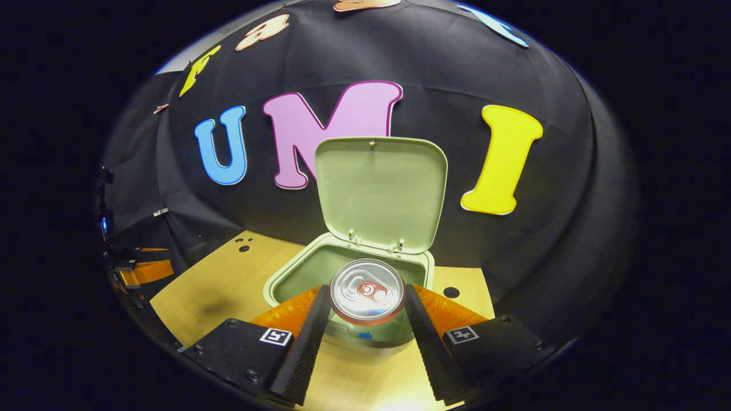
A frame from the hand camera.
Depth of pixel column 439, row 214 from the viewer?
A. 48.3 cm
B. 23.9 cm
B.
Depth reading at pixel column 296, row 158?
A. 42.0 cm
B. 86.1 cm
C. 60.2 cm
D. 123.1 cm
A.
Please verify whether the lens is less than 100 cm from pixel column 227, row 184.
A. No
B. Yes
B.
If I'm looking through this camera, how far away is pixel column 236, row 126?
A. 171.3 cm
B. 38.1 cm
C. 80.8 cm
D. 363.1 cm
B.
